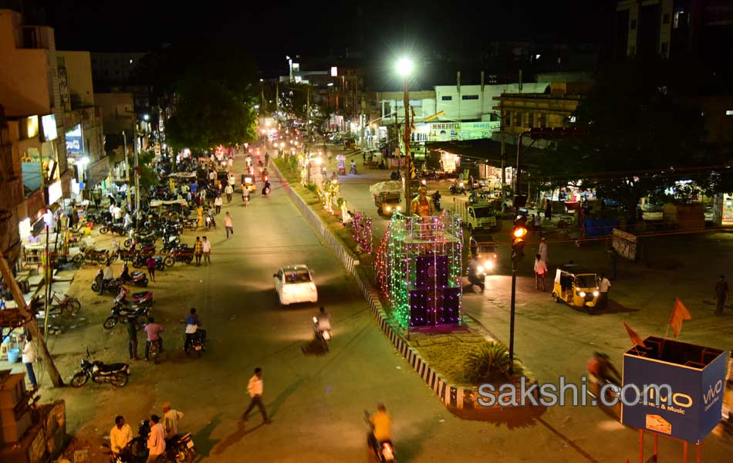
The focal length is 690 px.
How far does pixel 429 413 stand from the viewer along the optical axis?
14.7 metres

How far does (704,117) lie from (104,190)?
119 feet

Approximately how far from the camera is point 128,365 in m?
17.1

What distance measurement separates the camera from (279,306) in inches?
905

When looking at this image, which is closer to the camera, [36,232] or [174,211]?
[36,232]

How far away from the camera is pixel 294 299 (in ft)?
74.5

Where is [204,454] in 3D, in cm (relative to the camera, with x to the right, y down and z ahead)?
(-308, 425, 1314)

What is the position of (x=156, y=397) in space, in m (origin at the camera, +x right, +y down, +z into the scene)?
(-4.84, 3.83, 15.85)

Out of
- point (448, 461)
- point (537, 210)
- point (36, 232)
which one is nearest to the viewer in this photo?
point (448, 461)

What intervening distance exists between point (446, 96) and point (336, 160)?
13.3 m

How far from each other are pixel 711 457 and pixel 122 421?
10681 millimetres

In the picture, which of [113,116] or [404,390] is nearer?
[404,390]

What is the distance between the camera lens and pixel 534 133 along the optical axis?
19312mm

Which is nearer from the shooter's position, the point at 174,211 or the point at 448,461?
the point at 448,461

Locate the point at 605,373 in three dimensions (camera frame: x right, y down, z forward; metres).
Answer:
(5.29, 3.15, 15.26)

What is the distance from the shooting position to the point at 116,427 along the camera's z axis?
493 inches

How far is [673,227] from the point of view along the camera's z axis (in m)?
32.8

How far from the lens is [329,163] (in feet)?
232

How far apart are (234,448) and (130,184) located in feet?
105

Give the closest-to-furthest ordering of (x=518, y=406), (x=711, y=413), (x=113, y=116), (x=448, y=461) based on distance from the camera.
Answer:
1. (x=711, y=413)
2. (x=448, y=461)
3. (x=518, y=406)
4. (x=113, y=116)

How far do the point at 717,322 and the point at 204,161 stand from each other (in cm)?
5029

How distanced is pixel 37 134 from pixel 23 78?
72.8 inches

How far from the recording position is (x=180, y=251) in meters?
29.5
